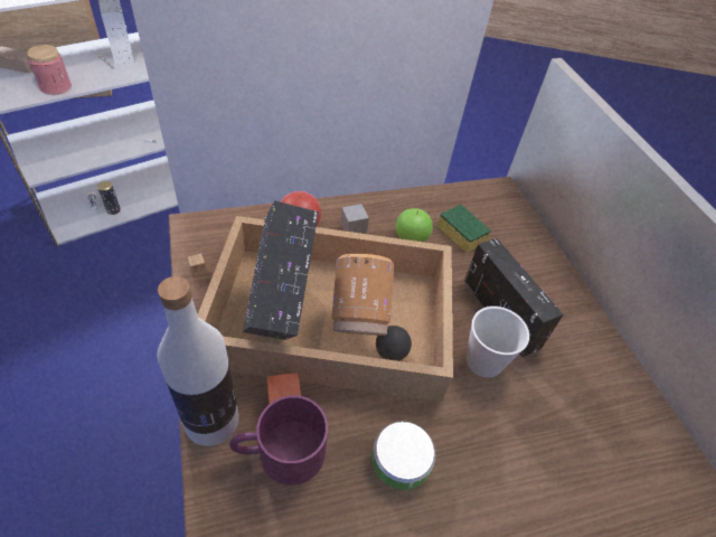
(1) From the viewpoint of this shot, is the jar at <363, 294> under 0.3 metres away? (yes/no)
Solution: no
(2) From this vantage point, how far off is the box at <511, 291> (m)? Use a full sentence.
Solution: Measured from the camera, the box at <511, 291> is 0.832 metres away.
(3) Okay, the can at <403, 455> versus the spot at <159, 433>: which one's closer to the camera? Use a full sentence.
Solution: Looking at the can at <403, 455> and the spot at <159, 433>, what sits nearer the lens is the can at <403, 455>.
